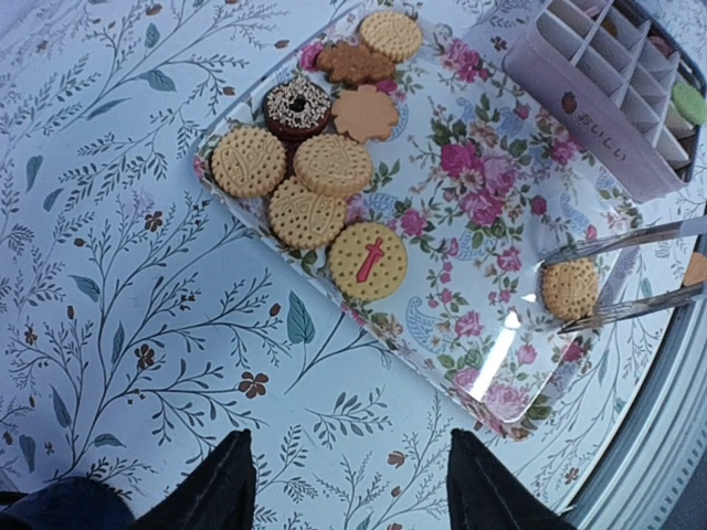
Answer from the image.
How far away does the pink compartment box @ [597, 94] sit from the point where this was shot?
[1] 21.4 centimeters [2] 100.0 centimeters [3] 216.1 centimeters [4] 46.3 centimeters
1
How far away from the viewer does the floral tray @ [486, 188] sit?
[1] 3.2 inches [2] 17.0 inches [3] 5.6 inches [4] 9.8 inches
4
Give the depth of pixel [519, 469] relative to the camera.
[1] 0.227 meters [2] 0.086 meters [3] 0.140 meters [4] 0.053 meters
1
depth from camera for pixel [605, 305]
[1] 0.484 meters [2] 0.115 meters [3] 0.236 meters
3
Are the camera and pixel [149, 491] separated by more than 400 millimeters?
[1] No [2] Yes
1
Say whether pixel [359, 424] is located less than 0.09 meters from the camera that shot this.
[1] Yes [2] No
2
